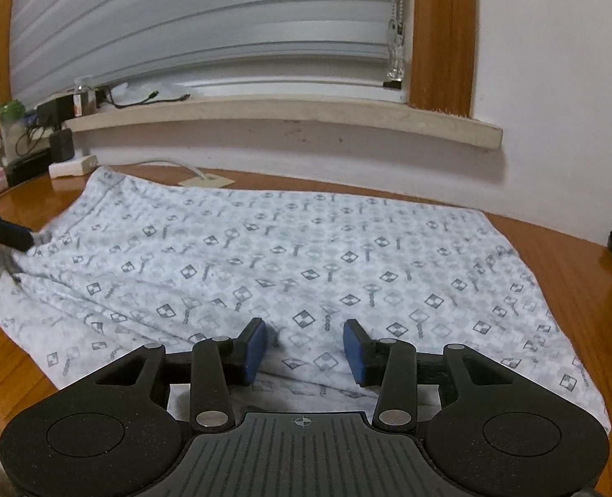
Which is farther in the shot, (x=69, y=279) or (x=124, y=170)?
(x=124, y=170)

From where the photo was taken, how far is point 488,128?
0.287 meters

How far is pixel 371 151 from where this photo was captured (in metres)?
0.385

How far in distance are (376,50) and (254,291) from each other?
15.37 inches

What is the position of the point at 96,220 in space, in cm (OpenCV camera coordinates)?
(-20.6, -2.9, 26.0)

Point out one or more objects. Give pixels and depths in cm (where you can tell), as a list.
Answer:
- white power adapter [73, 167]: 47.6 cm
- window sill [280, 111]
- wooden table [567, 267]: 24.6 cm
- patterned white cloth [297, 259]: 21.9 cm

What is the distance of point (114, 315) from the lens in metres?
0.156

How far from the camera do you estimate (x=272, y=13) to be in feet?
1.295

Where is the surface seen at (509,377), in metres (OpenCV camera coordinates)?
(0.055, 0.034, 0.066)

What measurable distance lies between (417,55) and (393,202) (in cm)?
18.0

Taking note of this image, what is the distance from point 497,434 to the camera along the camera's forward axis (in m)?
0.046

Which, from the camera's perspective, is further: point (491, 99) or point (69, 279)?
point (491, 99)

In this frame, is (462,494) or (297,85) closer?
(462,494)

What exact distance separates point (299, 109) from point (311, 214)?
151 millimetres

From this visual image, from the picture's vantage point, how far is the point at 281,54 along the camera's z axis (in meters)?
0.419

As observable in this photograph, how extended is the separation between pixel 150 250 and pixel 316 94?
0.353 m

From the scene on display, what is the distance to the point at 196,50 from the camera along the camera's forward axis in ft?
1.507

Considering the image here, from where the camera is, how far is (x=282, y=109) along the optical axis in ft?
1.178
